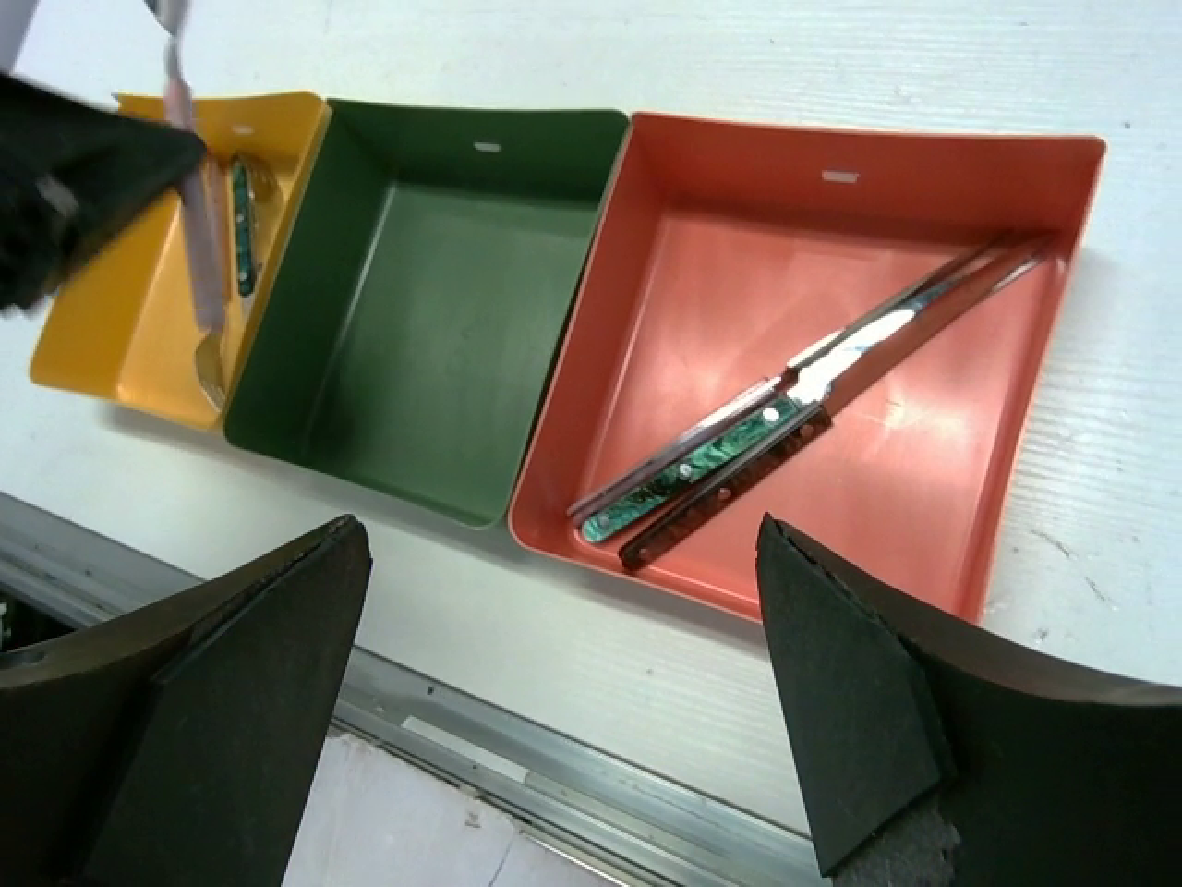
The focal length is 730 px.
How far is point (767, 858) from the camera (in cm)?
30.4
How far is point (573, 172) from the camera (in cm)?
37.6
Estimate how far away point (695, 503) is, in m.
0.331
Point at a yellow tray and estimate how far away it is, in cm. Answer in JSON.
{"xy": [120, 333], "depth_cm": 50.3}
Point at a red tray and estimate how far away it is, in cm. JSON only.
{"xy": [748, 239], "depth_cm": 35.7}
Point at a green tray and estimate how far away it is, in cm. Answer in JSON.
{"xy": [396, 374], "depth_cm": 42.2}
